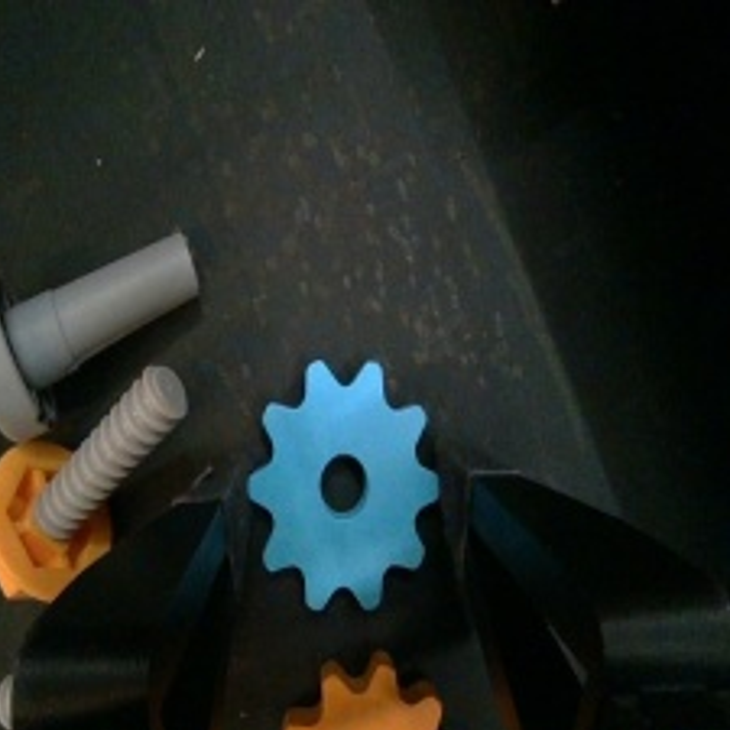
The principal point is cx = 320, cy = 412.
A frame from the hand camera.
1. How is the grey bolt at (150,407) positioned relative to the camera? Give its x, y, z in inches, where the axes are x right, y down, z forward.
(-1.4, 0.0, 4.2)
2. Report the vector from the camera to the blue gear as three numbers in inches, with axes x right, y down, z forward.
(0.4, 1.1, 5.4)
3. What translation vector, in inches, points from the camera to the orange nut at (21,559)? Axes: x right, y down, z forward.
(-2.7, 1.0, 4.6)
